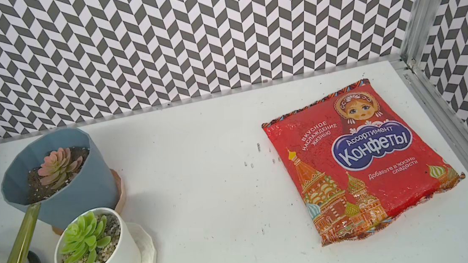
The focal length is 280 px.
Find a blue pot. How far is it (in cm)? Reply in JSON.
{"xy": [92, 190], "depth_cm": 43.9}
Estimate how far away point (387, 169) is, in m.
0.413
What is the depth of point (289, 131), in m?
0.496
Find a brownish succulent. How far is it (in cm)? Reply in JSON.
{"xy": [58, 169], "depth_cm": 43.6}
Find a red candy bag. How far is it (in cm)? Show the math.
Position in the image: (361, 166)
Edge pixels: (333, 93), (396, 216)
Apparent size = √((396 - 333)² + (216 - 93)²) = 138 px
Physical size ≈ 21.8 cm
Distance from the camera = focal length × physical size / apparent size = 280 × 21.8 / 138 = 44.2 cm
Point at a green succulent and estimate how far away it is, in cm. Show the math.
Position in the image: (81, 236)
Edge pixels: (69, 226), (96, 249)
Apparent size = √((96 - 69)² + (249 - 226)²) = 35 px
Physical size ≈ 4.8 cm
Distance from the camera = focal length × physical size / apparent size = 280 × 4.8 / 35 = 38.4 cm
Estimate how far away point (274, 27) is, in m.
0.574
